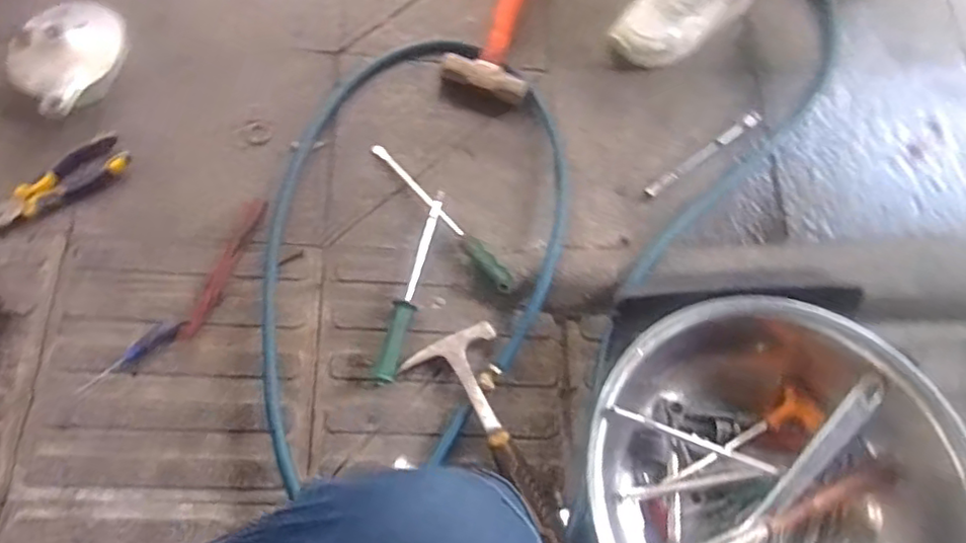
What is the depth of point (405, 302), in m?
0.754
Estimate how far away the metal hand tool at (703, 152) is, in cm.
86.6
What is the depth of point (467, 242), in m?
0.784
